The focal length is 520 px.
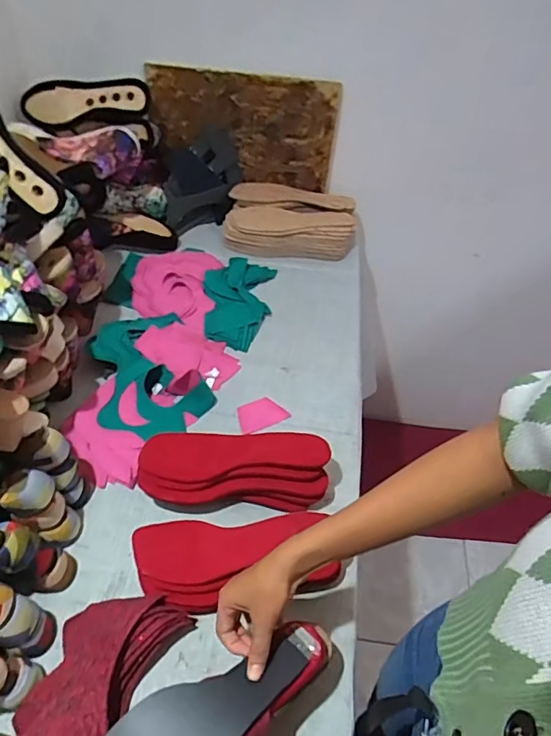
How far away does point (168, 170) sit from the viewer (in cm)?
103.2

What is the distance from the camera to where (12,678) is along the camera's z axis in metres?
0.522

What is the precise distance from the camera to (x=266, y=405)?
0.814 meters

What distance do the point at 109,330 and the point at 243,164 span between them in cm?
48.0

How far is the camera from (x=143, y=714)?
0.433 meters

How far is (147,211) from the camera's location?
41.04 inches

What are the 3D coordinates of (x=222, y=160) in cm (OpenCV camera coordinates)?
(-10.9, -41.5, 108.5)

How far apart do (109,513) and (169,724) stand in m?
0.310

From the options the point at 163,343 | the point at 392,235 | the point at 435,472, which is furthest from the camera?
the point at 392,235

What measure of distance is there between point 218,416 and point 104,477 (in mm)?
193

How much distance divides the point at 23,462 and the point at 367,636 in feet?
3.353

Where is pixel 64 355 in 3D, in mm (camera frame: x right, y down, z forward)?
(-309, -17, 750)

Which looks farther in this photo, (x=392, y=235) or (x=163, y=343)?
(x=392, y=235)

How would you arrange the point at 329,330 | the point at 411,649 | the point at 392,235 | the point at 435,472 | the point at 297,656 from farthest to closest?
the point at 392,235
the point at 329,330
the point at 411,649
the point at 297,656
the point at 435,472

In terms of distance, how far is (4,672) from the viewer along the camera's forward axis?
503mm

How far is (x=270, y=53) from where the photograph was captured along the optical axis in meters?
0.920

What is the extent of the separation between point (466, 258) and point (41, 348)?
0.930m

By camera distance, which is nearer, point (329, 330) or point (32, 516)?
point (32, 516)

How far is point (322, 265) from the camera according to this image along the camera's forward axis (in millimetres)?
1045

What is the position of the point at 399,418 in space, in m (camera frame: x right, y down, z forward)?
(0.404, 0.168, 1.687)

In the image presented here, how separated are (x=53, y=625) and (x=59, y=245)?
1.735 ft

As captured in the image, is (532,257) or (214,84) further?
(532,257)

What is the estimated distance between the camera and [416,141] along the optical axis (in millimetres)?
929
